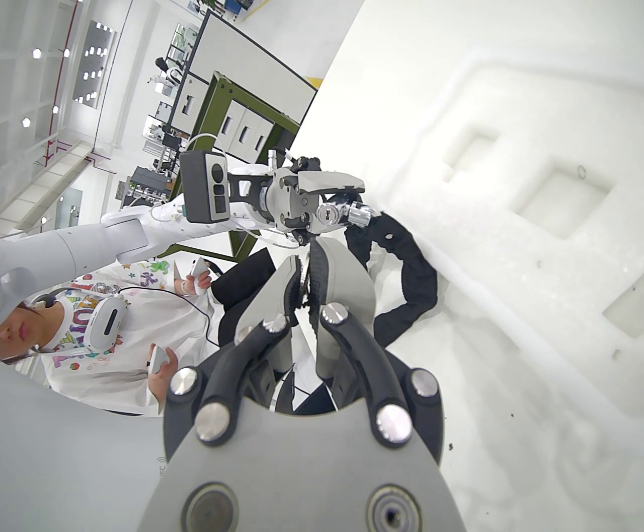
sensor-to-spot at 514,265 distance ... 0.18 metres
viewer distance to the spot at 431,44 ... 0.32 metres
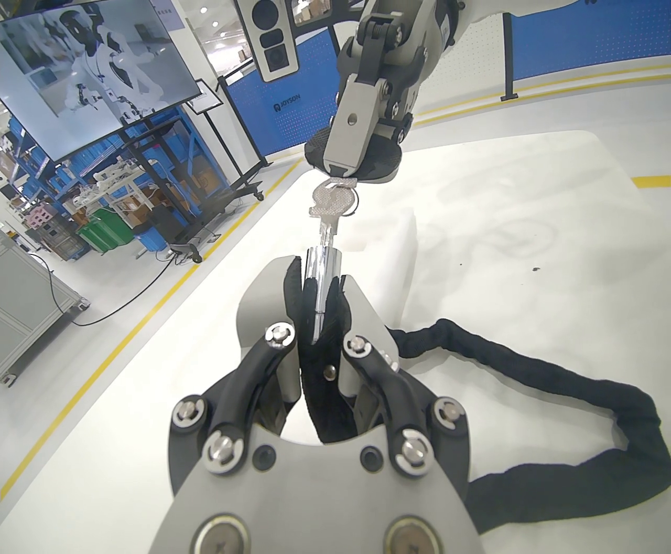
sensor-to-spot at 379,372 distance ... 0.08 metres
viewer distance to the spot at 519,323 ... 0.21 metres
